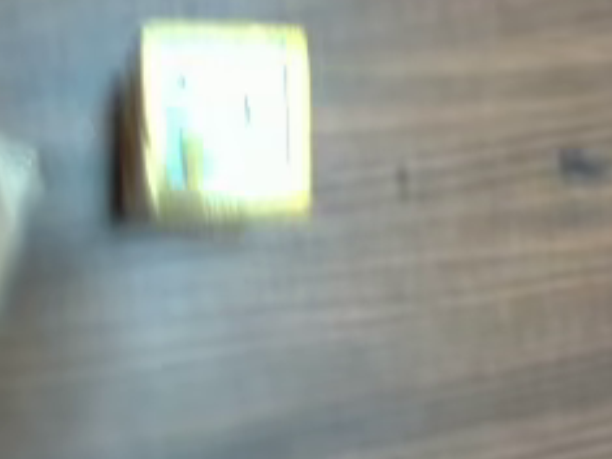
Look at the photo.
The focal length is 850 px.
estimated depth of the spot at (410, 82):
7.6 inches
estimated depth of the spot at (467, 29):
7.8 inches
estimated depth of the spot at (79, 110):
6.6 inches
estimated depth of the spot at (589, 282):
8.0 inches
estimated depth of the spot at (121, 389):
6.6 inches
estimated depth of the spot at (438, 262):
7.6 inches
